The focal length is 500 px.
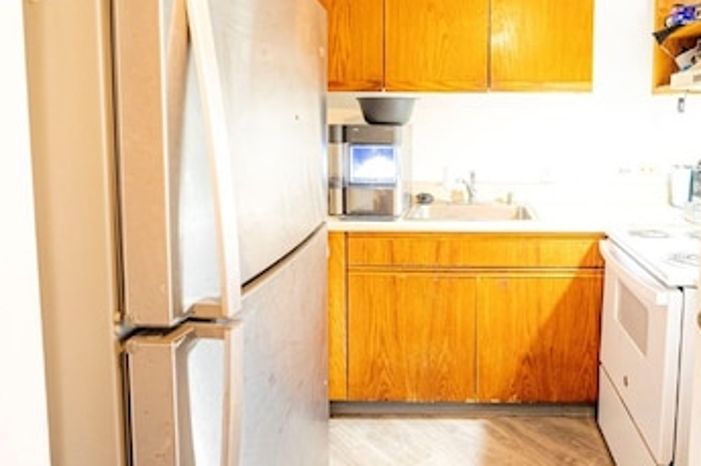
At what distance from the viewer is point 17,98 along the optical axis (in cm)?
65

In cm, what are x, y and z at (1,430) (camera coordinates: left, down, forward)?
(36, 20, 68)

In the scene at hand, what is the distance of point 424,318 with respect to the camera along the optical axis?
2135 millimetres

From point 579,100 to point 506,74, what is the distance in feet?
1.54

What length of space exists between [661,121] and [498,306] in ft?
4.08

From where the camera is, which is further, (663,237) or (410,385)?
(410,385)

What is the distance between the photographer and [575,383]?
202 cm

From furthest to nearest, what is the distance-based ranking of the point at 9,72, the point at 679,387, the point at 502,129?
the point at 502,129
the point at 679,387
the point at 9,72

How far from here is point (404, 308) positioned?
2148mm

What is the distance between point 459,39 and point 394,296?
1156 mm

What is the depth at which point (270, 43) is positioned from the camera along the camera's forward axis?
0.87 meters

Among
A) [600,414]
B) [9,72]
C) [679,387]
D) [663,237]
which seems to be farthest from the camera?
[600,414]

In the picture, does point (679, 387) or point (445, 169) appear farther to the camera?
point (445, 169)

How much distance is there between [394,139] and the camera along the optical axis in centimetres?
216

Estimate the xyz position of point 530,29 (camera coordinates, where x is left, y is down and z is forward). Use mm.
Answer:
(-807, -911, 2034)

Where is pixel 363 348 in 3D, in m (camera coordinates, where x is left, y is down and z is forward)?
(-0.09, 0.47, 2.22)

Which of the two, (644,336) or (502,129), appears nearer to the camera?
(644,336)

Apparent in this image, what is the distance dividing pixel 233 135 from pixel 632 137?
84.9 inches

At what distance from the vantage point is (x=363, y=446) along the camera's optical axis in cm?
210

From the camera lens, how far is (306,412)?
1.16 meters

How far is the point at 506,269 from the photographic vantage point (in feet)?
6.61

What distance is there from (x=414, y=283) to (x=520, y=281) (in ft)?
1.44

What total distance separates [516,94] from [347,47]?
0.84 meters
